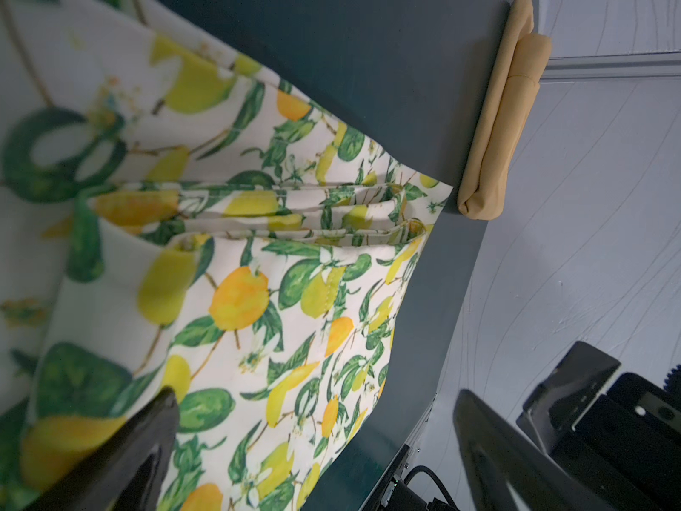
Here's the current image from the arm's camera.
[request] Work out how far the point at 296,444 is from the camera's viewpoint.
[reply] 6.1 inches
[request] distance from camera to the point at 210,315?
[reply] 3.5 inches
[request] Would you say the point at 396,113 lies more than 17 inches from where the camera is? True or false?
[reply] false
[request] Nearer to camera: the point at 585,58, or the point at 292,429?
[reply] the point at 292,429
